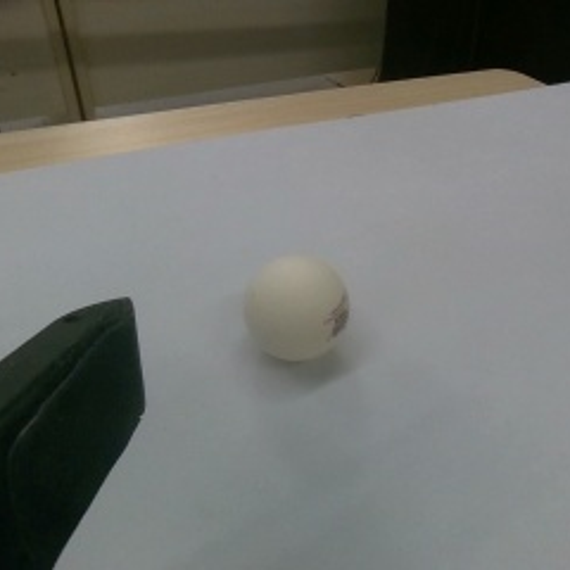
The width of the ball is 3.6 centimeters.
